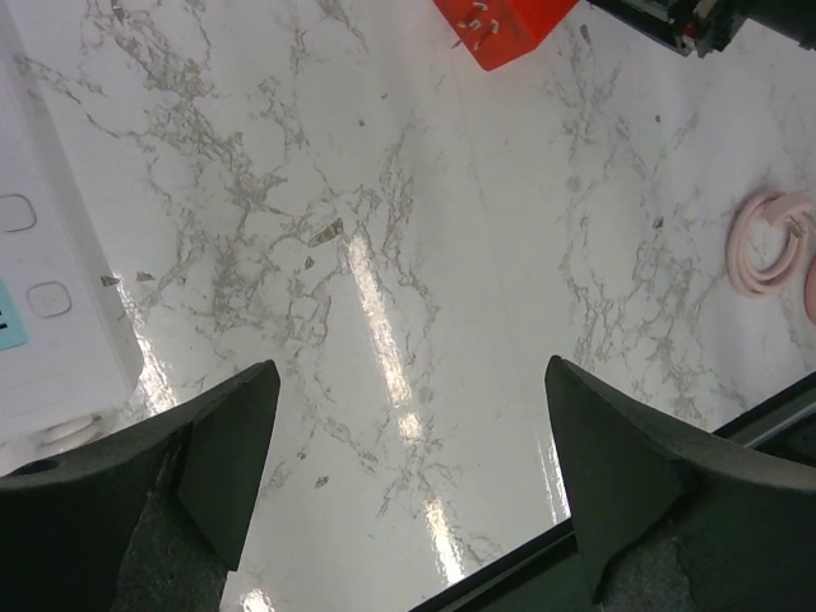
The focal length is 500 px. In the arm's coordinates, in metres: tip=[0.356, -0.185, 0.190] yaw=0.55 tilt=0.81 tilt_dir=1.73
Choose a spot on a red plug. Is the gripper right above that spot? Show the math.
Red plug: at (500, 31)
Where the gripper would land: (306, 299)
Gap right in the picture ≈ 0.108 m
Gap up in the picture ≈ 0.158 m
Picture right, in the arm's axes = (cos(yaw), sin(yaw)) = (cos(0.55), sin(0.55)) = (0.853, 0.523)
Picture up, in the arm's axes = (-sin(yaw), cos(yaw)) = (-0.523, 0.853)
Move = gap right × picture right + gap up × picture up = 0.108 × (0.853, 0.523) + 0.158 × (-0.523, 0.853) = (0.009, 0.191) m
Goal = tip + move = (0.356, -0.185) + (0.009, 0.191) = (0.365, 0.006) m
Length of the move = √(0.009² + 0.191²) = 0.191 m
Lined up (within 0.02 m)? 0.191 ≥ 0.02, so no
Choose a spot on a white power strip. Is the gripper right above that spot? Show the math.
White power strip: at (69, 349)
Where the gripper would land: (306, 299)
Gap right in the picture ≈ -0.122 m
Gap up in the picture ≈ -0.015 m
Picture right, in the arm's axes = (cos(yaw), sin(yaw)) = (cos(0.55), sin(0.55)) = (0.853, 0.523)
Picture up, in the arm's axes = (-sin(yaw), cos(yaw)) = (-0.523, 0.853)
Move = gap right × picture right + gap up × picture up = -0.122 × (0.853, 0.523) + (-0.015) × (-0.523, 0.853) = (-0.096, -0.077) m
Goal = tip + move = (0.356, -0.185) + (-0.096, -0.077) = (0.260, -0.262) m
Length of the move = √((-0.096)² + (-0.077)²) = 0.123 m
Lined up (within 0.02 m)? 0.123 ≥ 0.02, so no
